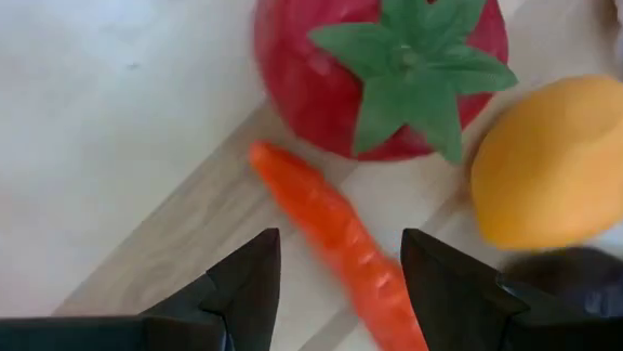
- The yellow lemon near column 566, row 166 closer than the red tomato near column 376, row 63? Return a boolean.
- False
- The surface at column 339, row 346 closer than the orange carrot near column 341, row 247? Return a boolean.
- False
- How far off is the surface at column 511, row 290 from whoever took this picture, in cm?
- I'd estimate 6.6 centimeters.
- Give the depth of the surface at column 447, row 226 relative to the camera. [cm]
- Maybe 16.5 centimeters.
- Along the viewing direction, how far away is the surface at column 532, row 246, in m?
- About 0.135 meters.
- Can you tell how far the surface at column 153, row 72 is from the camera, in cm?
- Maybe 11.8 centimeters.
